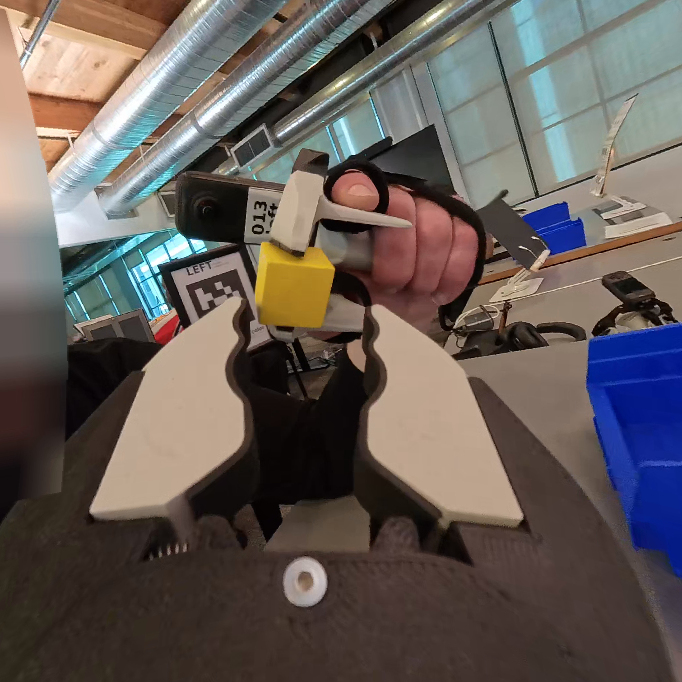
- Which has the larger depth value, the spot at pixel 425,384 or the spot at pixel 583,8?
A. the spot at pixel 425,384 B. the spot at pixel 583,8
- B
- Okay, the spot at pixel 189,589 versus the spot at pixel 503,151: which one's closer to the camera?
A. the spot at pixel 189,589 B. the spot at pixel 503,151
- A
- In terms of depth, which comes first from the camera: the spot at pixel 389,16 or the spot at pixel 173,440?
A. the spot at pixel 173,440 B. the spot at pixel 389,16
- A
